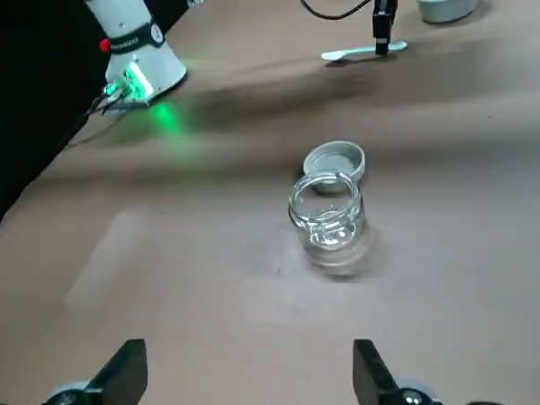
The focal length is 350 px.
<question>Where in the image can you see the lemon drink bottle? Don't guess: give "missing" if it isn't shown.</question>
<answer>missing</answer>
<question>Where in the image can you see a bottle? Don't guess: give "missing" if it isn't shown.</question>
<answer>(327, 218)</answer>
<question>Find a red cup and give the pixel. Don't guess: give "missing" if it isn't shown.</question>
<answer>missing</answer>
